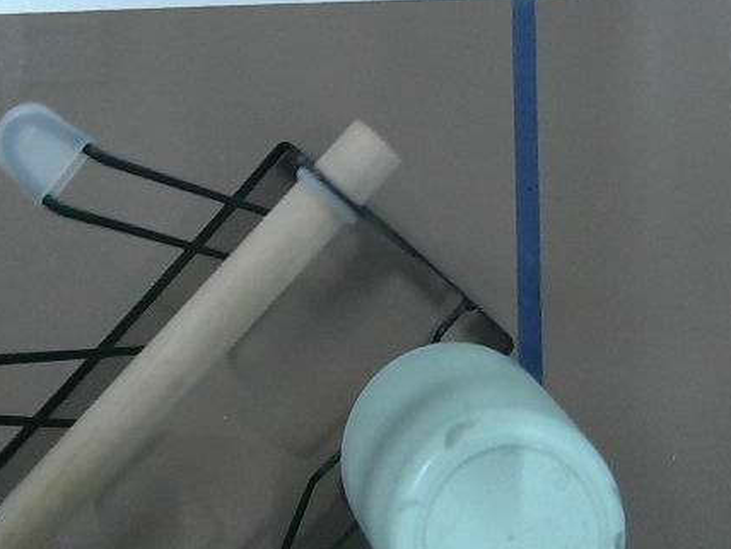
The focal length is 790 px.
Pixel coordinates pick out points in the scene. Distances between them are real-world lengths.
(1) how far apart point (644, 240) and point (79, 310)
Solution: 25.1 centimeters
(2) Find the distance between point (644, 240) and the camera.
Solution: 33.9 centimeters
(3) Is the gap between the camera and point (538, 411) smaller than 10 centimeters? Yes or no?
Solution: no
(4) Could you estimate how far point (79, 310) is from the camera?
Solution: 36.1 centimeters
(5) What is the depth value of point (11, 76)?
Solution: 36.8 centimeters
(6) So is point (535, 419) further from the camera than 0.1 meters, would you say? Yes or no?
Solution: yes
